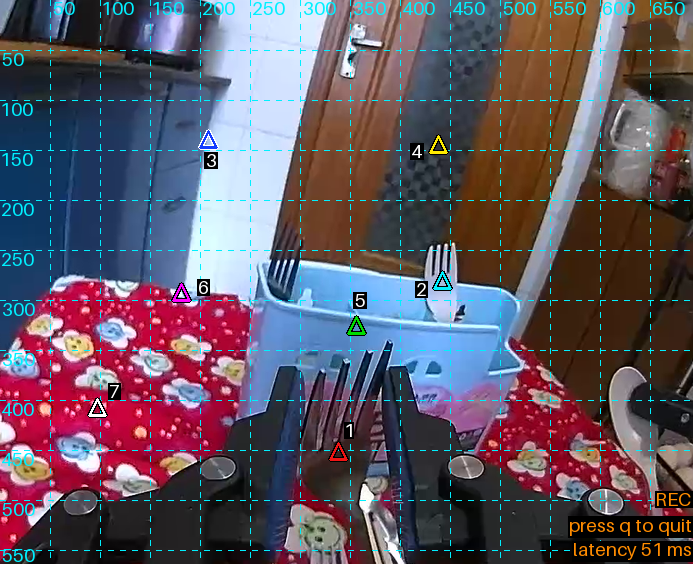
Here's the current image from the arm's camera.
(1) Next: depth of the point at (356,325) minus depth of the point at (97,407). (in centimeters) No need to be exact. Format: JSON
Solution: {"answer_cm": -5}
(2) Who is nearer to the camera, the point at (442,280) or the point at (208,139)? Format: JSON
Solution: {"answer": "point at (442,280)"}
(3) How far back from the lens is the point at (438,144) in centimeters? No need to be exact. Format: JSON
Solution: {"answer_cm": 141}
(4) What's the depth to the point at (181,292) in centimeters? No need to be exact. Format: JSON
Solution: {"answer_cm": 47}
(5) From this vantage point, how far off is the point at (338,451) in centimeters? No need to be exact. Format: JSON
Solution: {"answer_cm": 11}
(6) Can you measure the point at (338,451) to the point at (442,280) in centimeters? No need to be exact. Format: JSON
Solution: {"answer_cm": 23}
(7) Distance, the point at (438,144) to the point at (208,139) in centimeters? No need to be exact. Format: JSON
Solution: {"answer_cm": 75}
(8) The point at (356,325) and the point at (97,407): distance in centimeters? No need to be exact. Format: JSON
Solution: {"answer_cm": 21}
